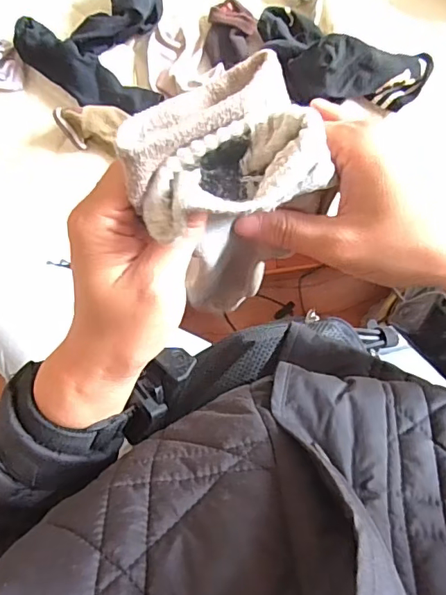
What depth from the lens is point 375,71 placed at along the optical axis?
1.795 feet

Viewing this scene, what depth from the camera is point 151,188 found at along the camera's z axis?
0.203 metres

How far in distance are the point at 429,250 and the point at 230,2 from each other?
0.500 meters

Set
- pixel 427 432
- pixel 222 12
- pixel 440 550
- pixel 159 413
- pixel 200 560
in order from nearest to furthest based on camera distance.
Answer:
pixel 200 560
pixel 440 550
pixel 427 432
pixel 159 413
pixel 222 12

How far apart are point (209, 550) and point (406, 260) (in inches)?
6.01

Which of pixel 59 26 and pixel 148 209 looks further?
pixel 59 26

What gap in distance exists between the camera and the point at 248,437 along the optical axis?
0.224 m

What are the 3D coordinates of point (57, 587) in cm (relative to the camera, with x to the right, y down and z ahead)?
(-5.6, 9.8, 15.9)

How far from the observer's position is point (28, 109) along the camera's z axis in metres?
0.644

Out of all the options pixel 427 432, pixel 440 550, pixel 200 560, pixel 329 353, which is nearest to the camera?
pixel 200 560

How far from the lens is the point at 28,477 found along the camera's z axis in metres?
0.256

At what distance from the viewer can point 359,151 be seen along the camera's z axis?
0.761 ft

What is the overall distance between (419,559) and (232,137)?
18.3cm

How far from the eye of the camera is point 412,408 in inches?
10.07

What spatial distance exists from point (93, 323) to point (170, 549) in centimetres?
10.2

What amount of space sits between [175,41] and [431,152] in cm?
33.5

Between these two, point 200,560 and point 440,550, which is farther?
point 440,550

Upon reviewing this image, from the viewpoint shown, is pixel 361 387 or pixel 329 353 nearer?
pixel 361 387

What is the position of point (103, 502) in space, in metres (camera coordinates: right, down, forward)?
(-0.049, 0.084, 0.195)

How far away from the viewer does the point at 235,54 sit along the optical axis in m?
0.589

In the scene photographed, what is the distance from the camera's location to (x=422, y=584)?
188 millimetres

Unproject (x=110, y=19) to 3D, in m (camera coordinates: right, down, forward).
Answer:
(-0.134, -0.328, 0.588)
